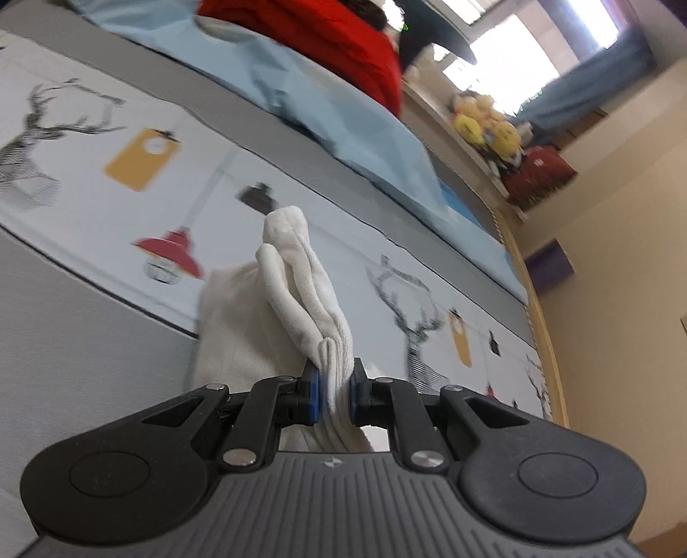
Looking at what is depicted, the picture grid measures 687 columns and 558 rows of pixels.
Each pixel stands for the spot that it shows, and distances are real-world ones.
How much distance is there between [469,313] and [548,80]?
2043 millimetres

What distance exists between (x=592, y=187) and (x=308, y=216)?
5.112 feet

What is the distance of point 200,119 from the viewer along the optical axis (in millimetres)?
430

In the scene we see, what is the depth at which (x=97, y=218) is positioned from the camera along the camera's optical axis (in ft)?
0.842

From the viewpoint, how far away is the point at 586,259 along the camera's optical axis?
4.022ft

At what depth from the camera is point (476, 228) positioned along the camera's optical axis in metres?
1.019

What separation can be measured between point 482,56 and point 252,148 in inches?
78.19

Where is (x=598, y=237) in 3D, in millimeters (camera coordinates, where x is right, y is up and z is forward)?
(1319, 248, 1196)

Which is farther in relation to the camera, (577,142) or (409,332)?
(577,142)

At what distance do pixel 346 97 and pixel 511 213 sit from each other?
1.184 m

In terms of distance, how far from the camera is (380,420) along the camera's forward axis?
0.102m

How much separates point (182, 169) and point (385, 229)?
391 mm

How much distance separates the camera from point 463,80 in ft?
5.547

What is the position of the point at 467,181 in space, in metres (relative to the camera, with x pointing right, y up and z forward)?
(0.600, 0.482, 1.329)

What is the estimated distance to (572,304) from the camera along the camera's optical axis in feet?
4.008

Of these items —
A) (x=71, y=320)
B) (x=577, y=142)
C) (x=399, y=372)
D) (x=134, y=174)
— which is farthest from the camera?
(x=577, y=142)

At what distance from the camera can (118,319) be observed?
0.234 meters

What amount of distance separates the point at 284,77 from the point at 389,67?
0.835 feet

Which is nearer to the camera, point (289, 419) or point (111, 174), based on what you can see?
point (289, 419)

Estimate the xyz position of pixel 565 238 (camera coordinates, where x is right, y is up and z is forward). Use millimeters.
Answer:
(1204, 254, 1356)

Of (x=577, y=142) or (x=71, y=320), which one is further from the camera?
(x=577, y=142)

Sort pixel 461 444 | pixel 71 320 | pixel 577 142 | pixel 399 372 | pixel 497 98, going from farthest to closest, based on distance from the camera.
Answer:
pixel 497 98 → pixel 577 142 → pixel 399 372 → pixel 71 320 → pixel 461 444

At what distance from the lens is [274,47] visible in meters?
0.530
